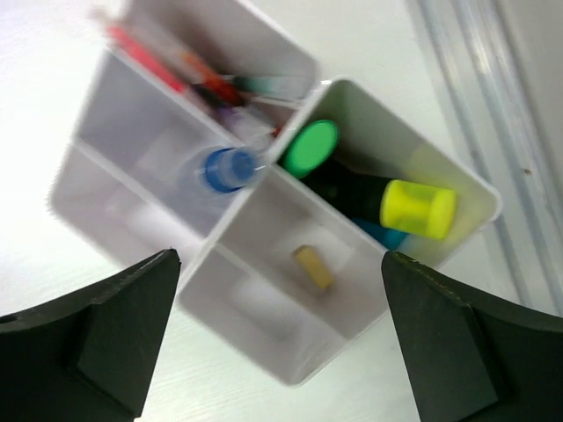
### To tow the green highlighter seen at (310, 148) farther from the yellow highlighter seen at (422, 209), which way should the robot drag it, right or left? Return JSON.
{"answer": "left"}

### Which way, rightward or leftward in the camera's view, must the yellow highlighter seen at (422, 209) be slid to knock into the blue-capped glue bottle seen at (229, 169)? Return JSON.
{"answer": "leftward"}

### Approaching the blue-capped glue bottle seen at (229, 169) to sweep it over to the blue highlighter seen at (387, 236): come at it from the left or right, in camera terms? Return JSON.
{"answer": "left"}

### If someone crossed the blue highlighter seen at (387, 236) over to the gripper's opposite side, would it move left or right as seen by the camera? Return JSON.
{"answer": "left"}

